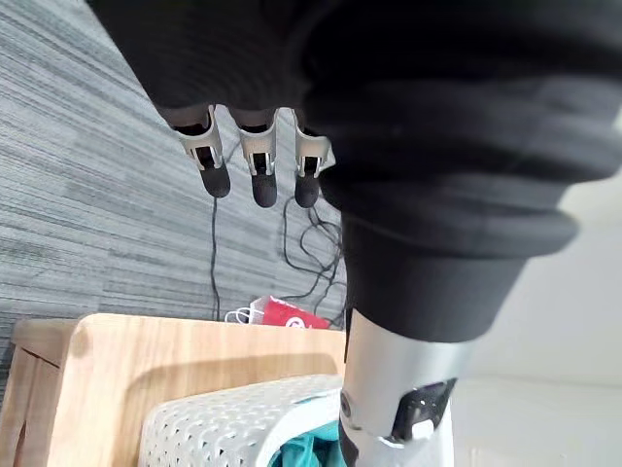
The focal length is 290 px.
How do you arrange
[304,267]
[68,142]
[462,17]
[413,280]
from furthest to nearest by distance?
[304,267], [68,142], [413,280], [462,17]

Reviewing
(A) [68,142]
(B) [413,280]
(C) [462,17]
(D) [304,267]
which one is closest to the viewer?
(C) [462,17]

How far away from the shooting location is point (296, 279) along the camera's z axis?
40.07 inches

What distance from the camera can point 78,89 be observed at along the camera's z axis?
1.973 feet

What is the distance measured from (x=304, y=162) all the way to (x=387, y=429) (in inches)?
4.49

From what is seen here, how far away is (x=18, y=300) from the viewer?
0.49 meters

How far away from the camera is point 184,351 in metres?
0.24

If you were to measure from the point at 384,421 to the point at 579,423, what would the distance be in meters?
1.43

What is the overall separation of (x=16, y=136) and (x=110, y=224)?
208 millimetres

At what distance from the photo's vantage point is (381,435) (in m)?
0.08

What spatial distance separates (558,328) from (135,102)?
64.63 inches

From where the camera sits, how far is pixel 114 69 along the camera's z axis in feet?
2.17

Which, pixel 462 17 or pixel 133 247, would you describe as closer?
pixel 462 17

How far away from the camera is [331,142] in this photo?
0.06 meters

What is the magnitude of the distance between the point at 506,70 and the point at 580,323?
1522mm

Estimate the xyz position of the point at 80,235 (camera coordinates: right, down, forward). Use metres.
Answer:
(-0.464, -0.014, 0.571)

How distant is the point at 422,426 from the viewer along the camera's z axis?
0.08 m

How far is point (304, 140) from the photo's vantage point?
4.89 inches

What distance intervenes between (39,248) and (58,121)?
252 millimetres

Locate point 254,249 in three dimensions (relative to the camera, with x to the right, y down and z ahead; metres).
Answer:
(-0.197, 0.020, 0.893)

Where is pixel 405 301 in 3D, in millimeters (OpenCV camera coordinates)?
(19, 13, 65)

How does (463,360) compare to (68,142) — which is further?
(68,142)
